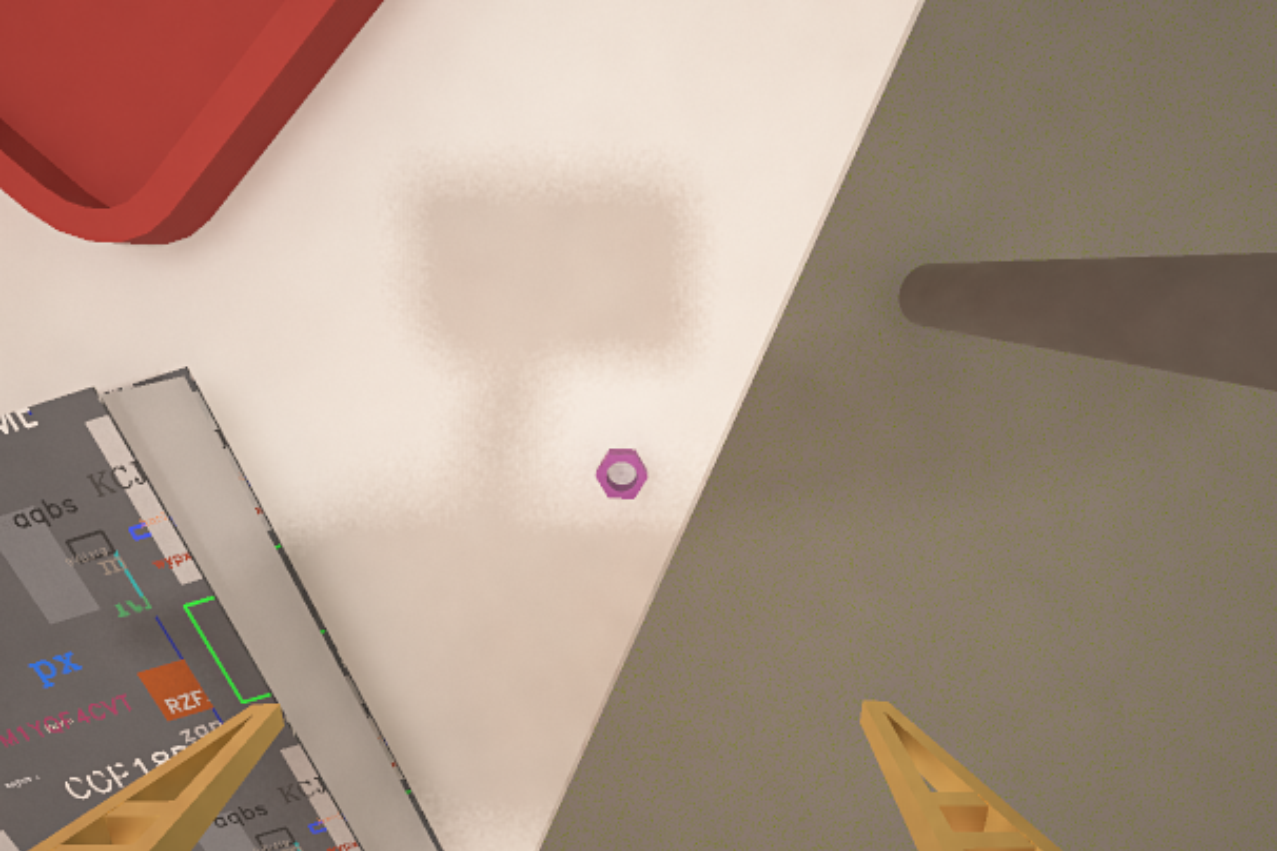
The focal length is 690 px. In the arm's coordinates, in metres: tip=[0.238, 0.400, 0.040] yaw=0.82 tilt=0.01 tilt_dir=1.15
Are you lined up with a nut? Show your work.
Nut: pixel (614, 487)
Spot straight below the gripper: (602, 515)
Error right in the picture ≈ 0.004 m
Error up in the picture ≈ 0.010 m
Picture right, in the arm's axes = (cos(yaw), sin(yaw)) = (cos(0.82), sin(0.82)) = (0.682, 0.731)
Picture up, in the arm's axes = (-sin(yaw), cos(yaw)) = (-0.731, 0.682)
Move = error right × picture right + error up × picture up = 0.004 × (0.682, 0.731) + 0.010 × (-0.731, 0.682) = (-0.005, 0.010) m
Target = tip + move = (0.238, 0.400) + (-0.005, 0.010) = (0.233, 0.410) m
Distance to move = √((-0.005)² + 0.010²) = 0.011 m
Lined up (within 0.02 m)? 0.011 < 0.02, so yes
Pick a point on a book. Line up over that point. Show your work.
Book: pixel (163, 656)
Spot straight below the gripper: (602, 515)
Error right in the picture ≈ -0.108 m
Error up in the picture ≈ -0.026 m
Picture right, in the arm's axes = (cos(yaw), sin(yaw)) = (cos(0.82), sin(0.82)) = (0.682, 0.731)
Picture up, in the arm's axes = (-sin(yaw), cos(yaw)) = (-0.731, 0.682)
Move = error right × picture right + error up × picture up = -0.108 × (0.682, 0.731) + (-0.026) × (-0.731, 0.682) = (-0.055, -0.097) m
Target = tip + move = (0.238, 0.400) + (-0.055, -0.097) = (0.183, 0.303) m
Distance to move = √((-0.055)² + (-0.097)²) = 0.112 m
Lined up to begin with (within 0.02 m)? 0.112 ≥ 0.02, so no
